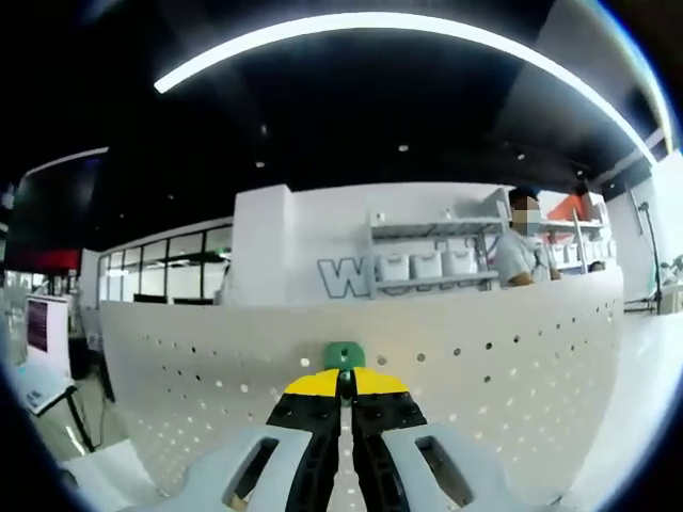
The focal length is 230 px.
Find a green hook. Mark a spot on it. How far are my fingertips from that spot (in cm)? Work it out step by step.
Where the fingertips would meet: at (364, 356), depth ≈ 12.8 cm
Green hook: at (345, 356), depth ≈ 12.6 cm
Forward = object depth - fingertip depth = 12.6 - 12.8 = -0.2 cm
Right of the fingertips ≈ -1.2 cm
Down from the fingertips ≈ 0.0 cm
Distance = √(forward² + right² + down²) = √((-0.2)² + (-1.2)² + 0.0²) = 1.2 cm
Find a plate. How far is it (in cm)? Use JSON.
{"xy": [512, 363], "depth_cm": 12.3}
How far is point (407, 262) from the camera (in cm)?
199.3
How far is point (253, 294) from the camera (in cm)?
242.4
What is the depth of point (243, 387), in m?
0.142
